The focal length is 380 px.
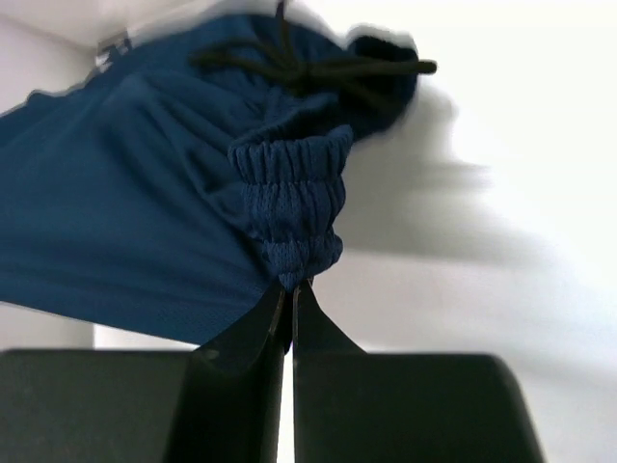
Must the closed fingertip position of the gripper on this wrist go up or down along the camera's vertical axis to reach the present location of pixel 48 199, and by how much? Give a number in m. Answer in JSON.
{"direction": "up", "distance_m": 0.047}

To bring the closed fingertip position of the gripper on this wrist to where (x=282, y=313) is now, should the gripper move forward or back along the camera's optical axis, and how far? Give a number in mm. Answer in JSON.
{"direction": "back", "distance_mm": 48}

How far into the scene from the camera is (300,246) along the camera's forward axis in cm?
14.0

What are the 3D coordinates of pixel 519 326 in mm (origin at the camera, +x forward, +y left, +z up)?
(356, -200, -85)

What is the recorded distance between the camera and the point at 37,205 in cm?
29.8

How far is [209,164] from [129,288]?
0.118 meters

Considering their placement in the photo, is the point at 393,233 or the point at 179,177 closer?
the point at 179,177

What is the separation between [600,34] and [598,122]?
0.073 m

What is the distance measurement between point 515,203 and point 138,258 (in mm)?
333

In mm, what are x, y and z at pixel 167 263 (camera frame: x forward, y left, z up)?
(270, 102, -19)

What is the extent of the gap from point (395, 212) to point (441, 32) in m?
0.191

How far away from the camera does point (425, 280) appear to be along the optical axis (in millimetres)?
404

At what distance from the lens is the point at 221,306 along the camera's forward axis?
0.262m

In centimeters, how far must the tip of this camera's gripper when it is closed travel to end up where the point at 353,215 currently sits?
30.7

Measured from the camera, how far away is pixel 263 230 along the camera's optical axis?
13.9 centimetres

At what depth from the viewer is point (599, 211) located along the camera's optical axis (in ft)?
1.045

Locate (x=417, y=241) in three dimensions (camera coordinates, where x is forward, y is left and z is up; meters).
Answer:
(0.406, -0.117, -0.005)

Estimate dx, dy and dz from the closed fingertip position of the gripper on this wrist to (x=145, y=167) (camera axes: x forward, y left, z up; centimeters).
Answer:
(12.5, 11.3, 6.8)

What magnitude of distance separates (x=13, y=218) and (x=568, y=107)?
0.478m

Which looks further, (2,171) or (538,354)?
(538,354)

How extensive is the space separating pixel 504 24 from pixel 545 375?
330 mm

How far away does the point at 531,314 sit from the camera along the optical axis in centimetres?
35.0

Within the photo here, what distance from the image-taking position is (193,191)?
0.261 m

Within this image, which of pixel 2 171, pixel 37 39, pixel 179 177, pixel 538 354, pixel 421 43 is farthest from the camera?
pixel 37 39

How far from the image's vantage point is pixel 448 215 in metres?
0.387

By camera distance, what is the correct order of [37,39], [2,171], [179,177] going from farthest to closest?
[37,39]
[2,171]
[179,177]

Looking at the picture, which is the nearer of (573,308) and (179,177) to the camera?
(179,177)
